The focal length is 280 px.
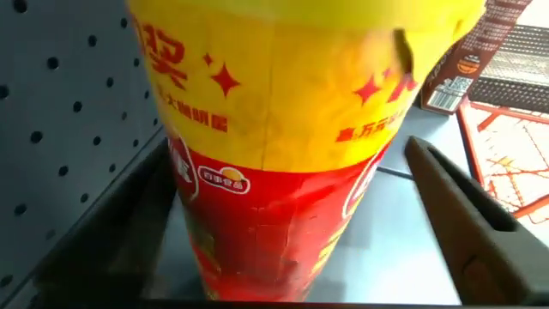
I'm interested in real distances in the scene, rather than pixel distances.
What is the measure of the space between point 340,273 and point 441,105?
0.24 meters

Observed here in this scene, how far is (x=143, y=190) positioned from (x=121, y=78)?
4.24 inches

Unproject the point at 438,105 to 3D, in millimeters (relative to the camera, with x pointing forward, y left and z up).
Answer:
(333, -195, 67)

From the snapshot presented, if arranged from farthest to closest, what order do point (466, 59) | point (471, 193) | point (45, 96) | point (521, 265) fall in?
1. point (466, 59)
2. point (45, 96)
3. point (471, 193)
4. point (521, 265)

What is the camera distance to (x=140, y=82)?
7.18 inches

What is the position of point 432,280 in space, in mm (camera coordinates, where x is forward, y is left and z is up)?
(216, -122, -92)

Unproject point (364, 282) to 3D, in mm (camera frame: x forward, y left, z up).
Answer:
(208, -67, -90)

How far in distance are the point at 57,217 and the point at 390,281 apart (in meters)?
0.22

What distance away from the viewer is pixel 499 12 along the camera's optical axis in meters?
0.26

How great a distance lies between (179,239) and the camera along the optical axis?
0.704ft

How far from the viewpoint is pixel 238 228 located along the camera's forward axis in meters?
0.08

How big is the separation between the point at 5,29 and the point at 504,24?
0.36m

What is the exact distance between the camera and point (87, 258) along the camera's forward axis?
0.07 meters

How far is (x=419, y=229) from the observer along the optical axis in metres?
0.24

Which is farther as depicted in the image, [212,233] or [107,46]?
[107,46]

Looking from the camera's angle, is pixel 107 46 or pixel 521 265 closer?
pixel 521 265

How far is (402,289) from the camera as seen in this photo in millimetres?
208

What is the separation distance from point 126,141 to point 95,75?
1.96 inches

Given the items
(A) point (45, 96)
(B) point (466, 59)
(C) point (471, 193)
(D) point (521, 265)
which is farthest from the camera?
(B) point (466, 59)

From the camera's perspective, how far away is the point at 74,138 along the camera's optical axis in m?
0.14

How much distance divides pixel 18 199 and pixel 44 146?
2.6cm

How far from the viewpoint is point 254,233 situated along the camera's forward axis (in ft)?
0.26

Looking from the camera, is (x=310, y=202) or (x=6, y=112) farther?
(x=6, y=112)
